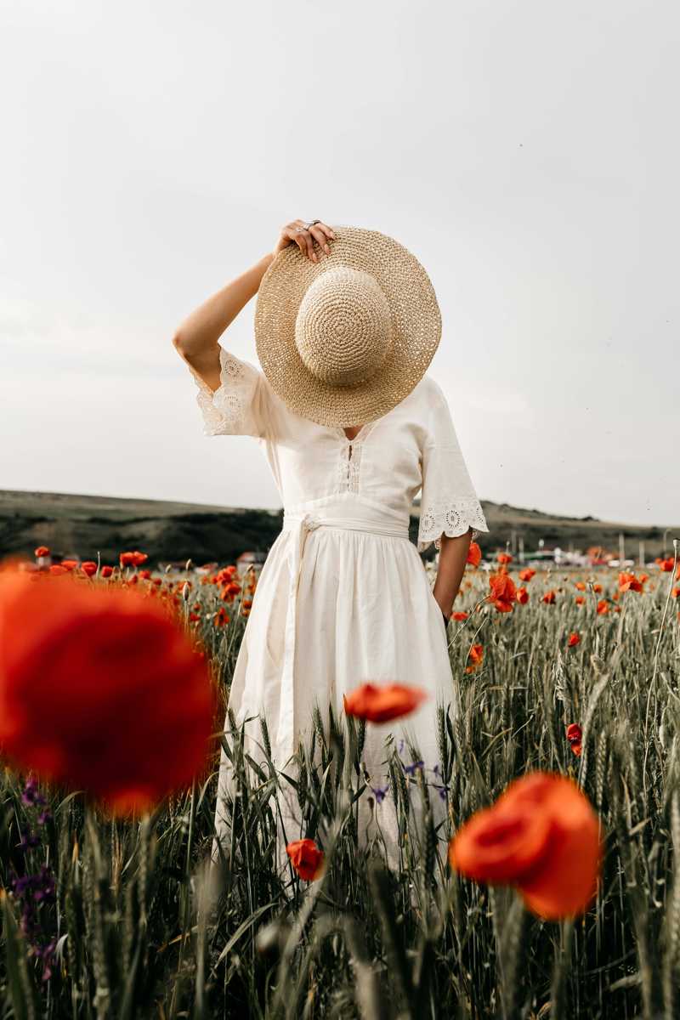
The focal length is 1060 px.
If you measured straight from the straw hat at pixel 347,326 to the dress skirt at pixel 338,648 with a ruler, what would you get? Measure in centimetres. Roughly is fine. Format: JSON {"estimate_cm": 74}
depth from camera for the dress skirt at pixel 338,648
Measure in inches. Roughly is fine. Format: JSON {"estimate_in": 96}
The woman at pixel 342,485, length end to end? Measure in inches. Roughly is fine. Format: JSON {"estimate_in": 60}
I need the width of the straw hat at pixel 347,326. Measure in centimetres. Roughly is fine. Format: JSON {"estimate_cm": 44}
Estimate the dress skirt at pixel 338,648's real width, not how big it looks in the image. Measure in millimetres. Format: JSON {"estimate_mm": 489}
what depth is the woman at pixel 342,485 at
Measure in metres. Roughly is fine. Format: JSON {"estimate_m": 2.55}
